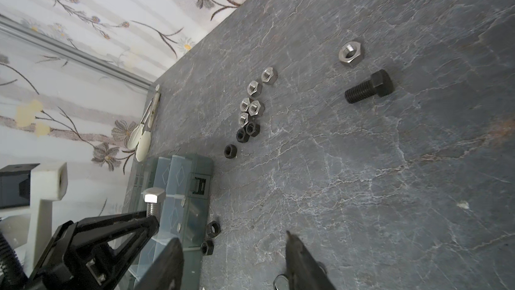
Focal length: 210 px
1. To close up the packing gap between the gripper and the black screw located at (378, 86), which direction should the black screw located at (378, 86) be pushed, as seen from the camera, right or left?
left
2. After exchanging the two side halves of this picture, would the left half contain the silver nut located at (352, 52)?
yes
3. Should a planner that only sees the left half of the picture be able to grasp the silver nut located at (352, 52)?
no
